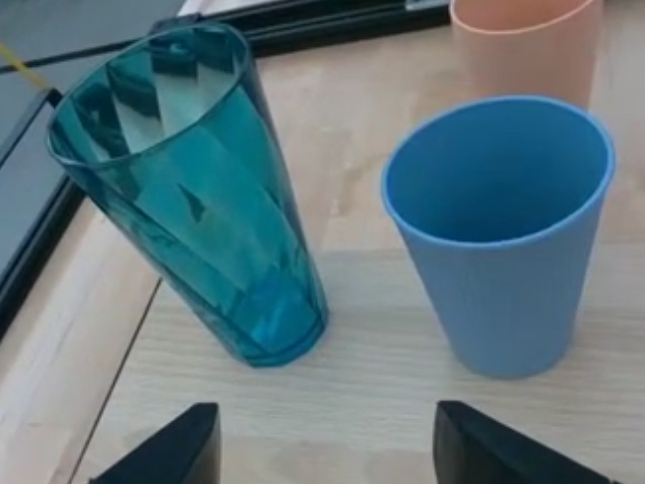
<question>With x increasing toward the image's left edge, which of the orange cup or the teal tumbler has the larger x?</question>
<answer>The teal tumbler</answer>
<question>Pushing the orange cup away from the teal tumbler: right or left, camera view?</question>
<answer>Right</answer>
